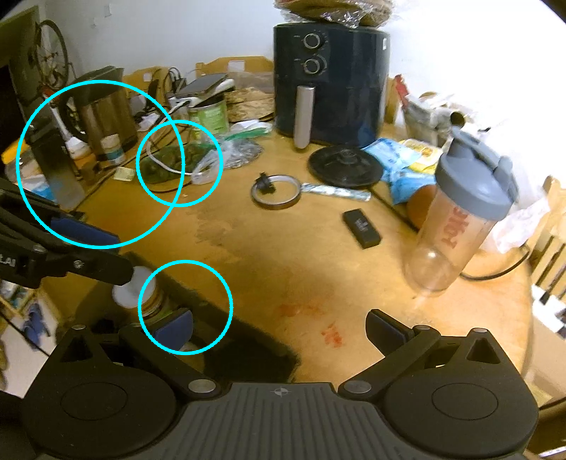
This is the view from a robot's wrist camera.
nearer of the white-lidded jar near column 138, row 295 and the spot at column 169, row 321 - the spot at column 169, row 321
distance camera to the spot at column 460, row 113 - 33.5 cm
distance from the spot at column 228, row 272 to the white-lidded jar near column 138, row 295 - 12.9 cm
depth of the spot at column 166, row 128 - 71.8 cm
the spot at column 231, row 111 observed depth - 70.7 cm
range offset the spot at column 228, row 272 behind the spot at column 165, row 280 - 8.2 cm
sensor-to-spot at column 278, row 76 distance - 50.4 cm
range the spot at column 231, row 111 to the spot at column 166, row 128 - 21.4 cm
